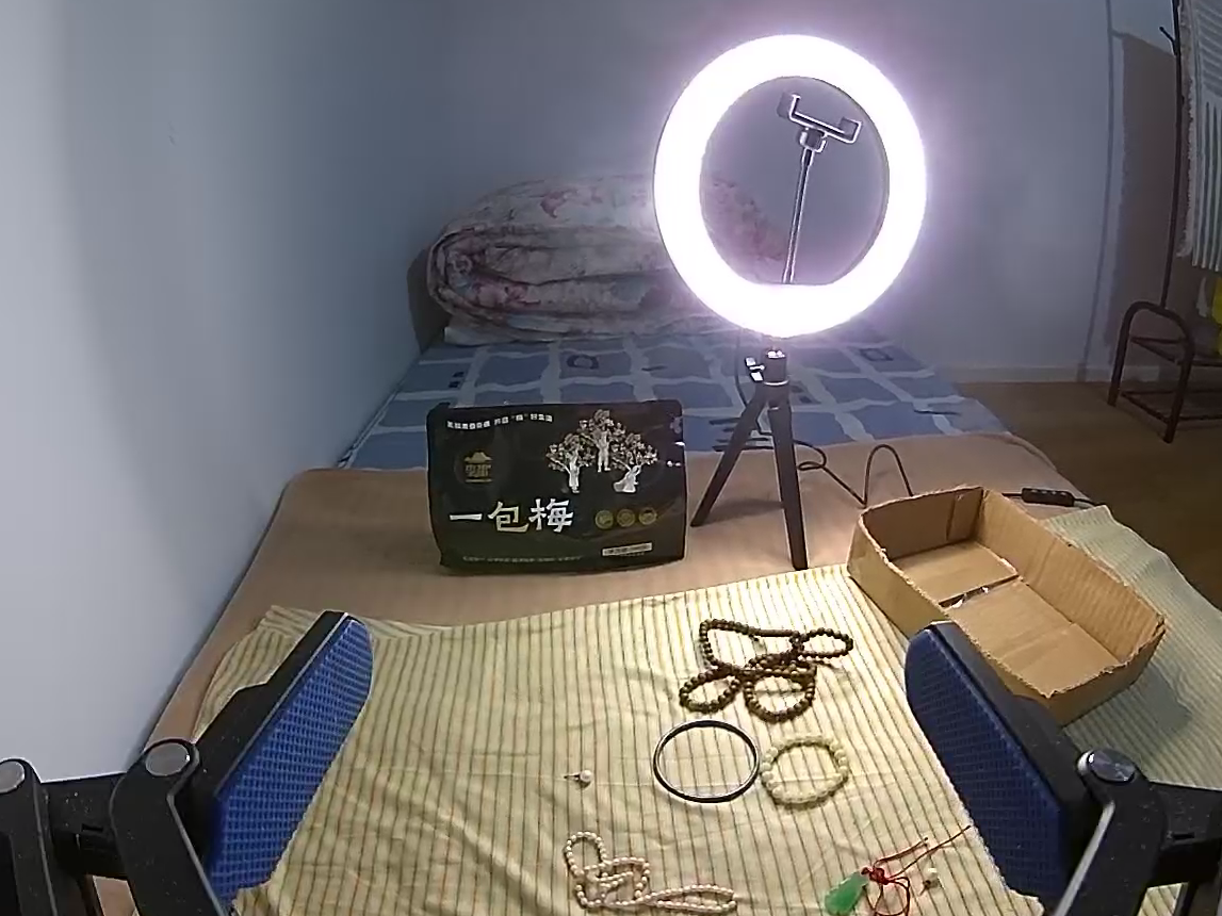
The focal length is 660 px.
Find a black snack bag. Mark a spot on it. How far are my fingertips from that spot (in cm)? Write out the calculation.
Where the fingertips would meet: pixel (630, 608), depth ≈ 13.1 cm
Black snack bag: pixel (556, 490), depth ≈ 58.8 cm
Ahead = object depth - fingertip depth = 58.8 - 13.1 = 45.7 cm
Right of the fingertips ≈ -6.7 cm
Down from the fingertips ≈ 1.3 cm
Total distance = √(ahead² + right² + down²) = √(45.7² + (-6.7)² + 1.3²) = 46.2 cm
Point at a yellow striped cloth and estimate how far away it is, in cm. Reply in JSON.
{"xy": [471, 724], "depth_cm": 42.3}
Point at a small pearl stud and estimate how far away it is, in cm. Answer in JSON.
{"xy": [585, 778], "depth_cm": 38.2}
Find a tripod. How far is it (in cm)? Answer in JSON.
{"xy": [776, 377], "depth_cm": 58.7}
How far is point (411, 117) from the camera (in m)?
1.226
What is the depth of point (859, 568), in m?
0.547
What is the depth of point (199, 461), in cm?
52.0
